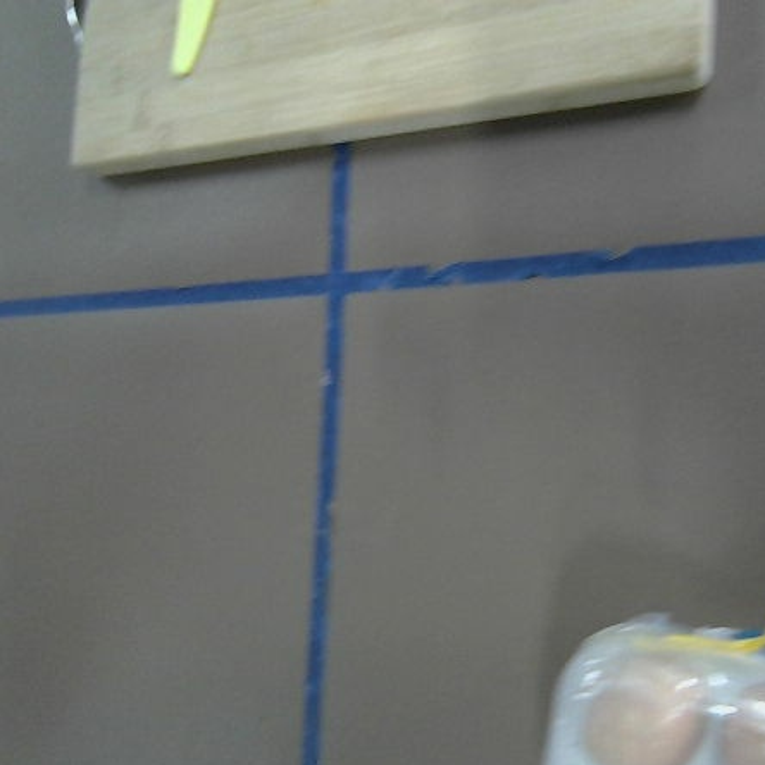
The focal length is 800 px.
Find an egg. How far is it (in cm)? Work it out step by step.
Location: (645, 719)
Edge pixels: (584, 721), (703, 721)
Apparent size = 703 - 584 = 119 px
Physical size ≈ 3.9 cm
Depth = focal length * physical size / apparent size = 800 * 3.9 / 119 = 26.2 cm
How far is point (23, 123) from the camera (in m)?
0.48
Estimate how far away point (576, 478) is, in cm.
32.5
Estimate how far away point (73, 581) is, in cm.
44.5
